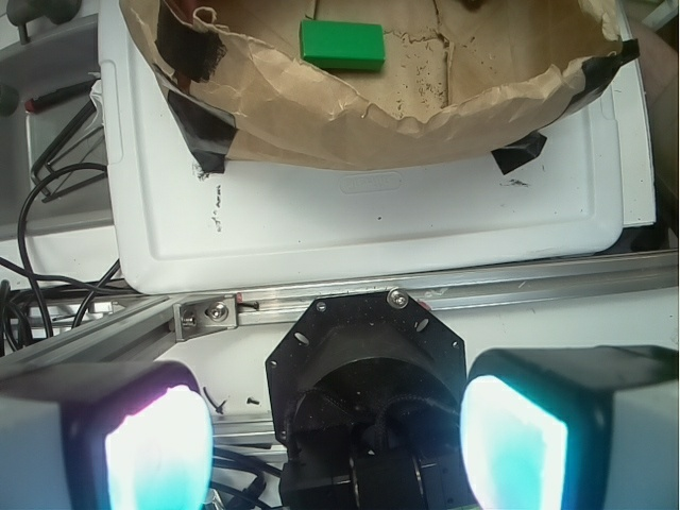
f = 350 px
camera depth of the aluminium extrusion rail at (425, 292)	280 millimetres
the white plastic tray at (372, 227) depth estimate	282 millimetres
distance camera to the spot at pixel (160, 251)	283 millimetres
